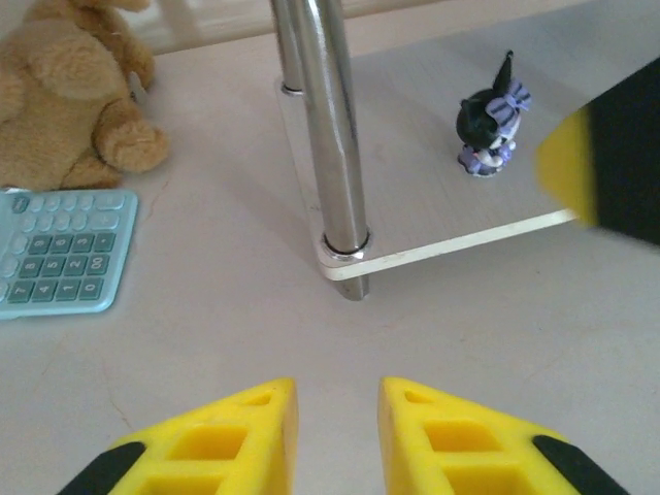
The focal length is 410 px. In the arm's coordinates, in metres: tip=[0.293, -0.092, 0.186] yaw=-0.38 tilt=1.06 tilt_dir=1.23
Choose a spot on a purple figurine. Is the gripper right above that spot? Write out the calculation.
Purple figurine: at (489, 116)
Spot straight below the gripper: (362, 475)
Gap right in the image ≈ 0.081 m
Gap up in the image ≈ 0.158 m
Image right, in the arm's axes = (cos(yaw), sin(yaw)) = (cos(-0.38), sin(-0.38)) = (0.929, -0.371)
Image up, in the arm's axes = (-sin(yaw), cos(yaw)) = (0.371, 0.929)
Move = gap right × image right + gap up × image up = 0.081 × (0.929, -0.371) + 0.158 × (0.371, 0.929) = (0.134, 0.117) m
Target = tip + move = (0.293, -0.092) + (0.134, 0.117) = (0.427, 0.025) m
Distance to move = √(0.134² + 0.117²) = 0.178 m
Lined up (within 0.02 m)? 0.178 ≥ 0.02, so no
